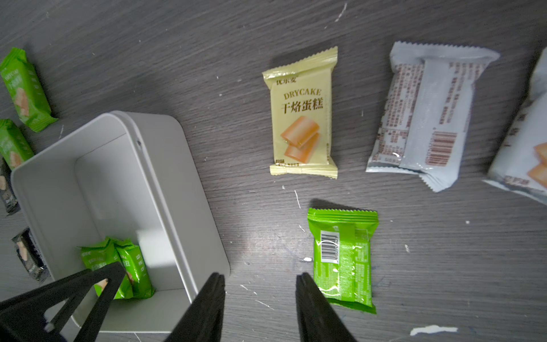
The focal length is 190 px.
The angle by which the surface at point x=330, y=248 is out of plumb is 86°.
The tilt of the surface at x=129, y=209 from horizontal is 5°.
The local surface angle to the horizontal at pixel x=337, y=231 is 42°.
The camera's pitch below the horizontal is 71°.
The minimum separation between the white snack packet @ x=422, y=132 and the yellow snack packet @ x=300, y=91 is 2cm.
